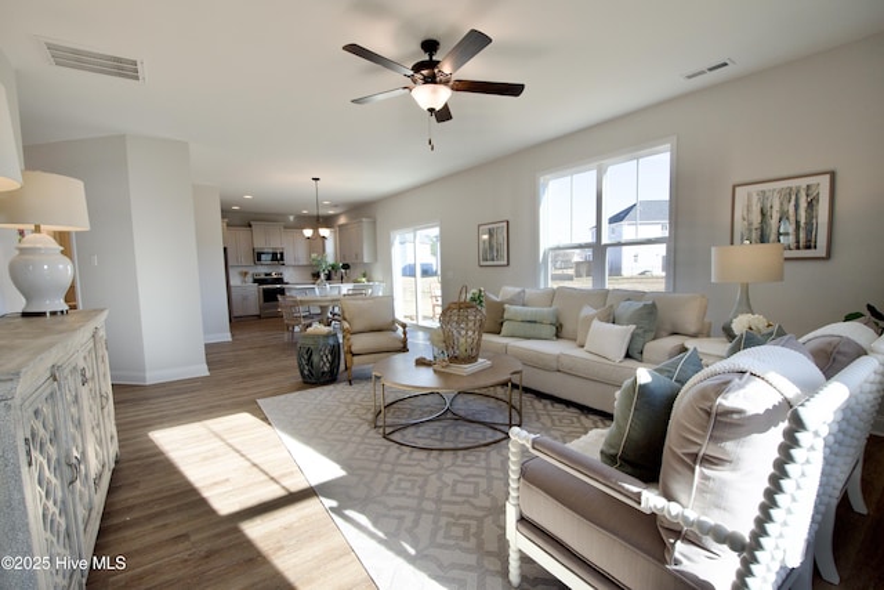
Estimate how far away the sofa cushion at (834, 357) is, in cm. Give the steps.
Edge pixels: (824, 376), (865, 349)
True size ≈ 17.8 cm
Size in the image = √((865 - 824)² + (376 - 349)²) = 49 px
Focal length ≈ 390 px
Depth = focal length · true size / size in the image = 390 · 17.8 / 49 = 141.7 cm
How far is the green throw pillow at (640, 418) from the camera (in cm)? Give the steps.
Edge pixels: (656, 370), (625, 474)
True size ≈ 36.4 cm
Size in the image = √((656 - 625)² + (474 - 370)²) = 109 px
Depth = focal length · true size / size in the image = 390 · 36.4 / 109 = 130.2 cm
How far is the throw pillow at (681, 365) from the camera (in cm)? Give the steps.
Edge pixels: (657, 373), (697, 349)
True size ≈ 17.2 cm
Size in the image = √((697 - 657)² + (373 - 349)²) = 47 px
Depth = focal length · true size / size in the image = 390 · 17.2 / 47 = 142.7 cm
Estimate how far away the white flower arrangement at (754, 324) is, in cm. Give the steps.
Edge pixels: (730, 327), (772, 323)
True size ≈ 28.0 cm
Size in the image = √((772 - 730)² + (327 - 323)²) = 42 px
Depth = focal length · true size / size in the image = 390 · 28.0 / 42 = 260.0 cm
